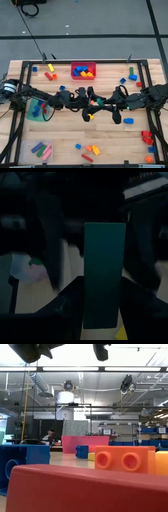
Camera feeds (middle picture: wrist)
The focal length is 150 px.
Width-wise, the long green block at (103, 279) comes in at 1 in.
